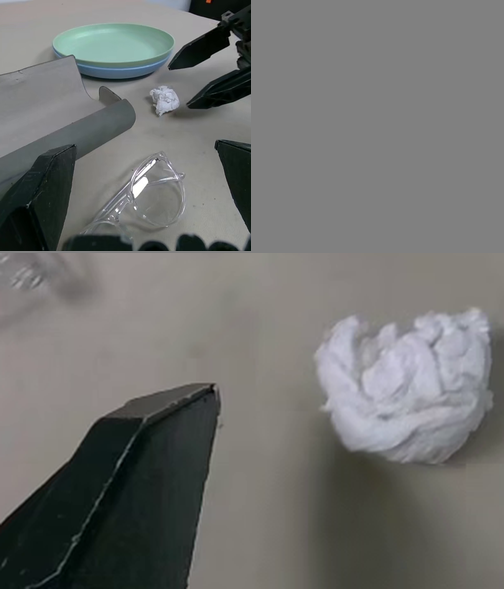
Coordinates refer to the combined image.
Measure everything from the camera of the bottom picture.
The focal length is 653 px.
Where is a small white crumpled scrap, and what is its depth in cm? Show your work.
Position in the image: (407, 384)
Edges: (325, 394), (490, 383)
Apparent span = sqrt((490 - 325)^2 + (394 - 383)^2) = 165 px
True span ≈ 3.1 cm
Distance = focal length * true span / apparent span = 653 * 3.1 / 165 = 12.3 cm
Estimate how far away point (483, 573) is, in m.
0.124
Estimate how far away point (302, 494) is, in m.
0.130
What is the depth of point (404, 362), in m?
0.123
